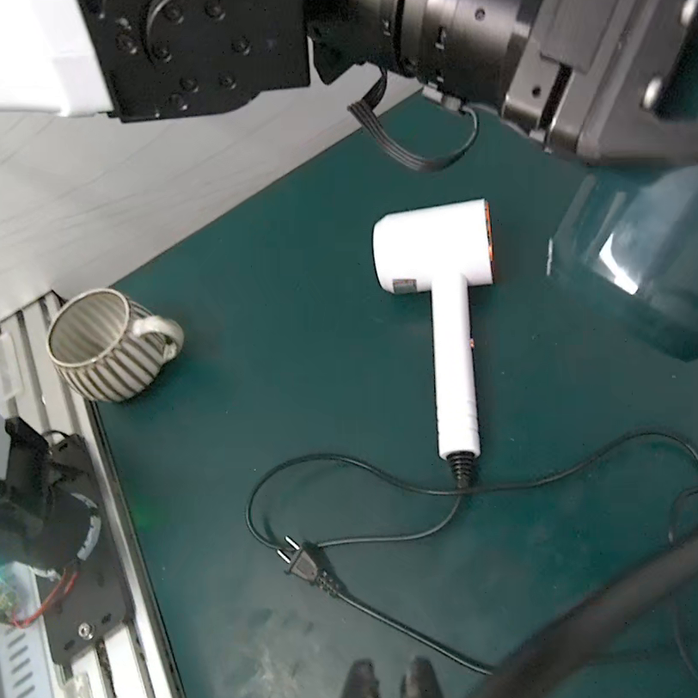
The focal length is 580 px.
Operator: How wide is the mug where the fingers would close on it?
Robot: Something like 4.5 inches.
Operator: I want to know how far the mug is from the camera.
Robot: The camera is 21.9 inches from the mug.
